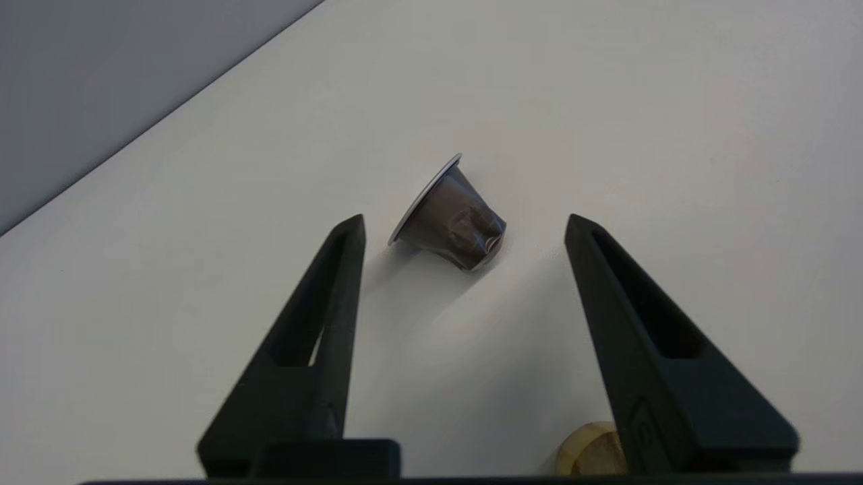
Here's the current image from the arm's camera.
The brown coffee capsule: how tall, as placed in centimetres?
3.1 cm
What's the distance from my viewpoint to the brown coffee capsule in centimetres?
13.2 cm
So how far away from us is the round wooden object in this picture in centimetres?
11.6 cm
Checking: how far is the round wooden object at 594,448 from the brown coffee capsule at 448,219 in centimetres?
7.5 cm
